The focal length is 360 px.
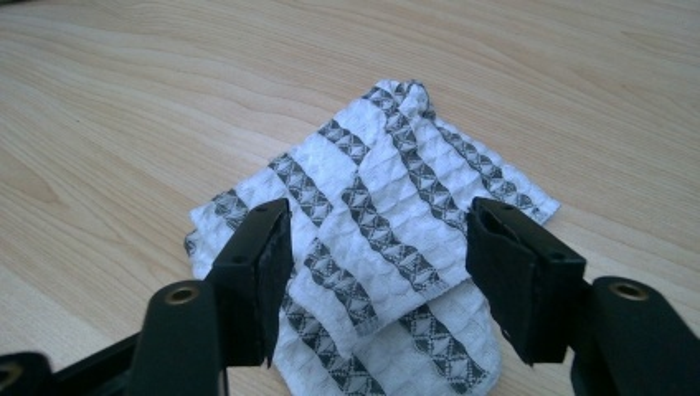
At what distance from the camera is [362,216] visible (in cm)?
16.9

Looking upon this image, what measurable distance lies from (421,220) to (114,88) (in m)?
0.226

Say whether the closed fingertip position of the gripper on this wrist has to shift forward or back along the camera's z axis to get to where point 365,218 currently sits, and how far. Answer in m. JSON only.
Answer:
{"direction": "forward", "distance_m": 0.056}

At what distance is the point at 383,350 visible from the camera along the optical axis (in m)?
0.147

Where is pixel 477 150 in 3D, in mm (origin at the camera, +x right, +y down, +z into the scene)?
(69, -25, 194)

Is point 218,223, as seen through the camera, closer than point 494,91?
Yes

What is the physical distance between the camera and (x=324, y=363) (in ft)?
0.484

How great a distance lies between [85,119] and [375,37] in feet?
0.669

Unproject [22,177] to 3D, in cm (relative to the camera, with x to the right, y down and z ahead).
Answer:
(-19.3, -1.2, 21.1)

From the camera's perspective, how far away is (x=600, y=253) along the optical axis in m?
0.175

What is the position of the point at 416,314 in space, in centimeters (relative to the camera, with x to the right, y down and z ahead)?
(2.9, 5.0, 15.2)

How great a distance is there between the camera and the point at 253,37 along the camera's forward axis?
26.5 cm

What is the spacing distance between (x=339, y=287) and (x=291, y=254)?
41mm

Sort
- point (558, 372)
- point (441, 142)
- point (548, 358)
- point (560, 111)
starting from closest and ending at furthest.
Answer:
point (548, 358)
point (558, 372)
point (441, 142)
point (560, 111)

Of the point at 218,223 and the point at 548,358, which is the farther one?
the point at 218,223

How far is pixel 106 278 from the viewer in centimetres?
17.8

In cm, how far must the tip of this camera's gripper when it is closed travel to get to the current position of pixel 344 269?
4.5

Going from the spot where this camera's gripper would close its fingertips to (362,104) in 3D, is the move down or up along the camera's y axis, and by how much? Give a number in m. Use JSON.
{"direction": "up", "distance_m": 0.060}

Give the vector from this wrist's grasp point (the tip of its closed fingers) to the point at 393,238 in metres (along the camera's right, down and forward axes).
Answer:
(0.011, 0.012, 0.051)

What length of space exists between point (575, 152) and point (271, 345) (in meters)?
0.204

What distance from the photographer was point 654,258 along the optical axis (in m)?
0.174

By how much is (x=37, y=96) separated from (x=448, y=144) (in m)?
0.273

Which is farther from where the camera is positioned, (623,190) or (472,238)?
(623,190)

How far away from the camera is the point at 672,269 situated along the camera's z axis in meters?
0.171

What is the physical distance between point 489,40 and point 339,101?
0.121 m

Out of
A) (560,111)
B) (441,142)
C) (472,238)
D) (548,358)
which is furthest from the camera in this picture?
(560,111)

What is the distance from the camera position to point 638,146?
207mm
